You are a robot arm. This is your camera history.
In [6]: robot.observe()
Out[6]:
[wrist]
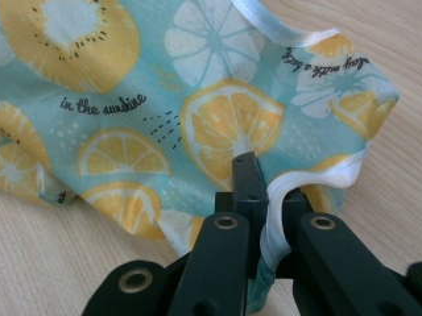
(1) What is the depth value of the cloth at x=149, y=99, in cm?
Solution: 14.2
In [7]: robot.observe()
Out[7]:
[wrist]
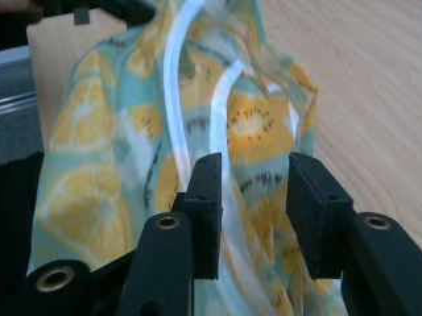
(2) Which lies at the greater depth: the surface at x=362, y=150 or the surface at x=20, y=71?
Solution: surface at x=20, y=71
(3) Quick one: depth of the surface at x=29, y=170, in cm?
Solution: 34.7
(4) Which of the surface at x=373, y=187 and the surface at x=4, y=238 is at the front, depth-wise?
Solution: surface at x=373, y=187
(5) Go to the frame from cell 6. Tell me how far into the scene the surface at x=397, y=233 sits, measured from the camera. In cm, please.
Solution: 12.0
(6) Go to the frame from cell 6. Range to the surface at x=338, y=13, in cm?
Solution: 19.5
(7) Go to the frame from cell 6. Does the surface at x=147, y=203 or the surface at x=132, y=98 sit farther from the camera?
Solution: surface at x=132, y=98
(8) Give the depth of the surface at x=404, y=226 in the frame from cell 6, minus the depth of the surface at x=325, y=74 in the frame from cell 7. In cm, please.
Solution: -21.7
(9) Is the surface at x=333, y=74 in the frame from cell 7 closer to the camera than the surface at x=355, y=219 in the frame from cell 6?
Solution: nope
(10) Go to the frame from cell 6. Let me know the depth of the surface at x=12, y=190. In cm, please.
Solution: 14.4
